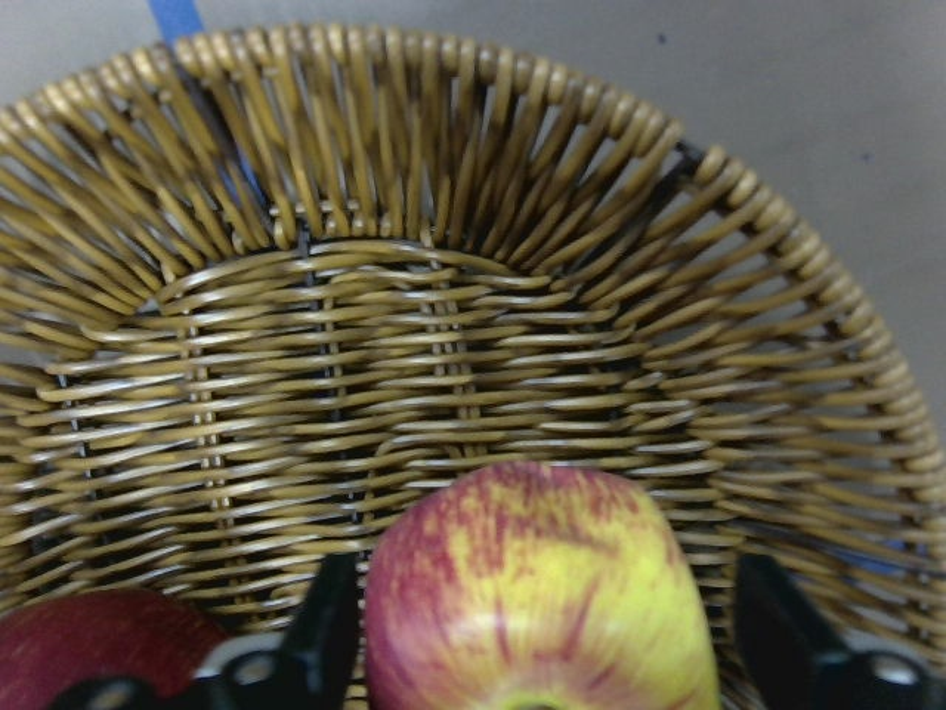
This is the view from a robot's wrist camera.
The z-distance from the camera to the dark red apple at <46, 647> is 5 in.
